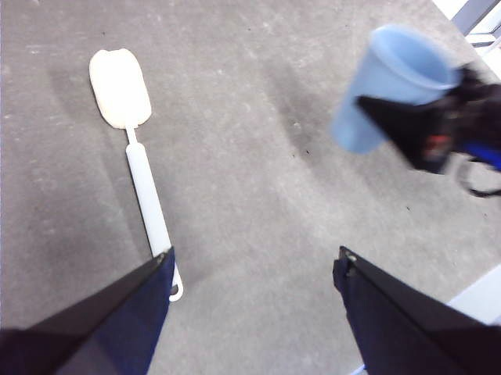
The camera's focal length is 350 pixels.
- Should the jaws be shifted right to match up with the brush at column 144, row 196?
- no
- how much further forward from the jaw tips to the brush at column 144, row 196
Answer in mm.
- About 216 millimetres.
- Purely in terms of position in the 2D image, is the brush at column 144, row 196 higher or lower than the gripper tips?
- Higher.
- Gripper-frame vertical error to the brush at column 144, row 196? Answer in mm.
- 61 millimetres down.
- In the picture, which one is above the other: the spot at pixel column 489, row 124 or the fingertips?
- The spot at pixel column 489, row 124.
